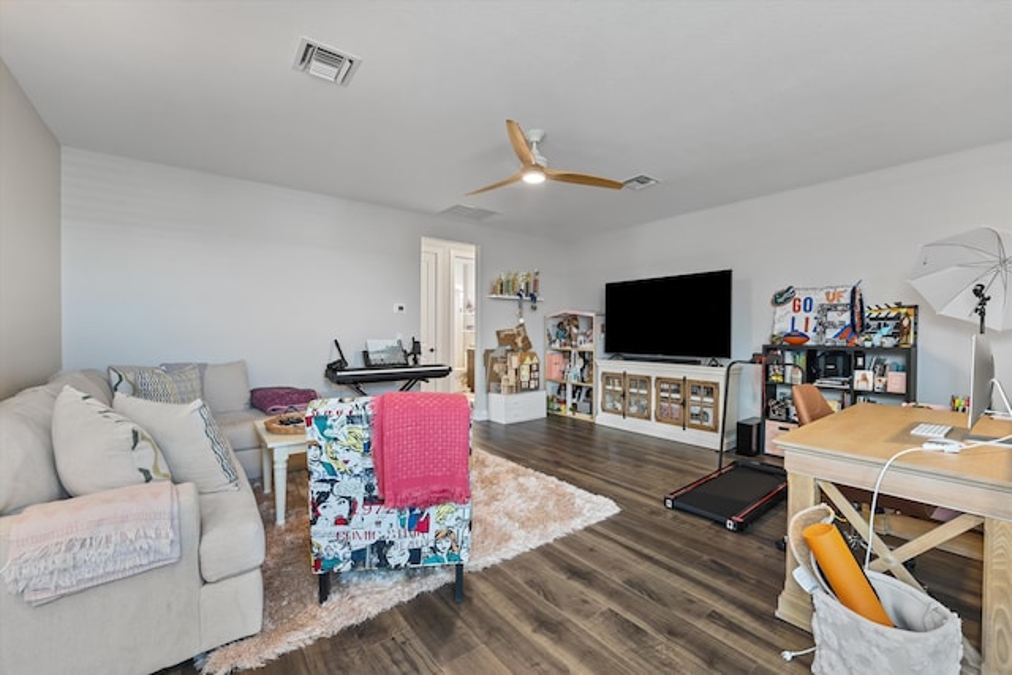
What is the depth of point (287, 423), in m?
2.80
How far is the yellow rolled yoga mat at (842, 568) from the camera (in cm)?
138.9
